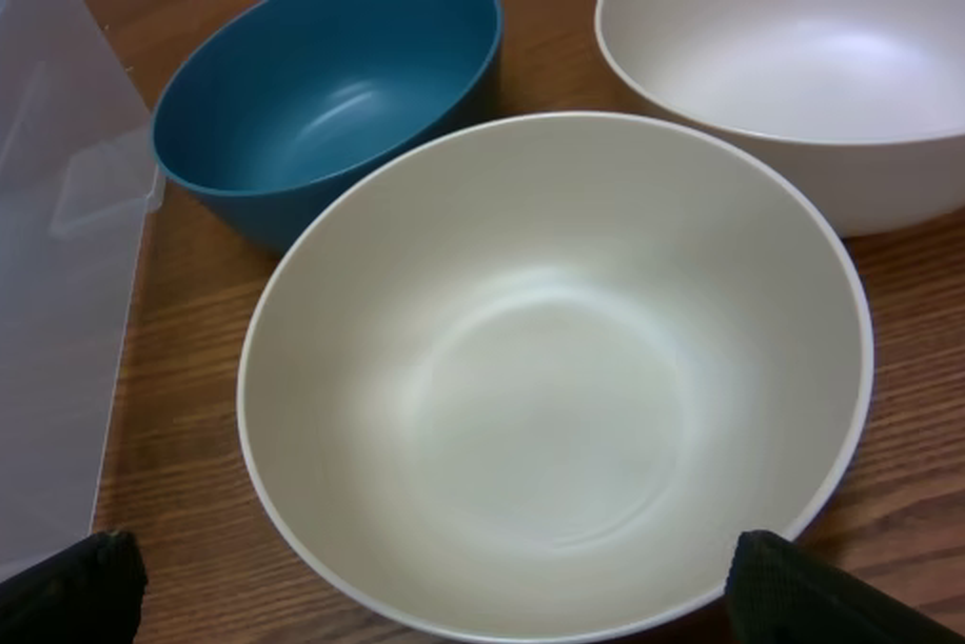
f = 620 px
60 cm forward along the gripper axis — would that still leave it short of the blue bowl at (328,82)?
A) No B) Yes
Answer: A)
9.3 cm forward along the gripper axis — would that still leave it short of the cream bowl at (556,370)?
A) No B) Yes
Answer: B)
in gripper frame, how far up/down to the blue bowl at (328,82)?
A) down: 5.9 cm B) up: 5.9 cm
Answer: B)
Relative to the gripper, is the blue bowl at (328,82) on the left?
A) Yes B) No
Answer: A)
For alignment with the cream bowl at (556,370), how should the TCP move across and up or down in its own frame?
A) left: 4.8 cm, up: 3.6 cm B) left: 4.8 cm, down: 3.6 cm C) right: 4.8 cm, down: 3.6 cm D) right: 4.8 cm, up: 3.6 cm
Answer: C)
